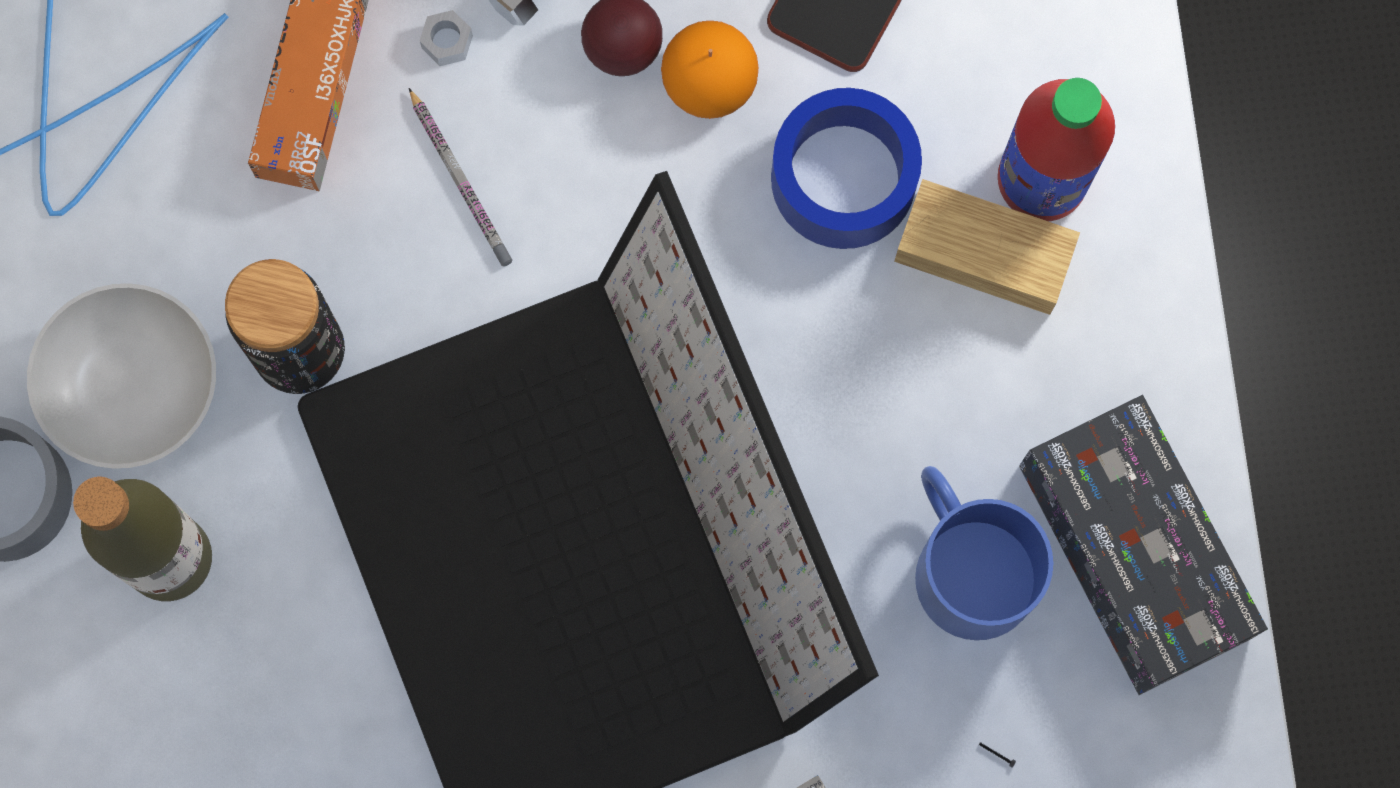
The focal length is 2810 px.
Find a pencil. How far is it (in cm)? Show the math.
Position in the image: (460, 180)
Edges: (408, 88), (507, 264)
Span in the image = sqrt((507 - 408)^2 + (264 - 88)^2) = 202 px
Physical span: about 14.5 cm
Distance from the camera = focal length * physical span / span in the image = 2810 * 14.5 / 202 = 201.7 cm
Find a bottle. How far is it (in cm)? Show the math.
Position in the image: (142, 537)
Edges: (109, 570), (171, 500)
Span in the image = sqrt((171 - 109)^2 + (570 - 500)^2) = 94 px
Physical span: about 5.8 cm
Distance from the camera = focal length * physical span / span in the image = 2810 * 5.8 / 94 = 173.4 cm
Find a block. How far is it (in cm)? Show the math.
Position in the image: (987, 247)
Edges: (908, 220), (1065, 273)
Span in the image = sqrt((1065 - 908)^2 + (273 - 220)^2) = 166 px
Physical span: about 11.3 cm
Distance from the camera = focal length * physical span / span in the image = 2810 * 11.3 / 166 = 191.3 cm
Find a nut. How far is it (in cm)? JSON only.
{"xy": [444, 23], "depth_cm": 196.8}
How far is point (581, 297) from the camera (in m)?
1.928
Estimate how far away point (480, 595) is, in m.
1.886
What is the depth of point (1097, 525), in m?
1.847
